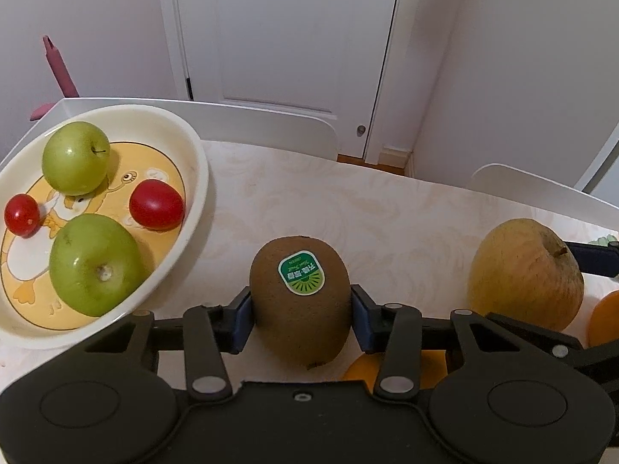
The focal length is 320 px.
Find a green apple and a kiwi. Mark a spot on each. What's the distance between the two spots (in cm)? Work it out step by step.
Green apple: pixel (97, 267), depth ~ 12.5 cm
Kiwi: pixel (299, 276), depth ~ 13.1 cm
Offset in the image plane ~ 9.4 cm
Depth offset = 13.1 - 12.5 = 0.6 cm
Distance = sqrt(offset in the image plane**2 + depth offset**2) = sqrt(9.4**2 + 0.6**2) = 9.4 cm
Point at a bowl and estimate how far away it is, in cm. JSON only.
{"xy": [133, 128], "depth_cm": 22.6}
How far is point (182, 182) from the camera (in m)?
0.208
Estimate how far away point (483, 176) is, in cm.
21.1
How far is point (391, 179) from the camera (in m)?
0.228
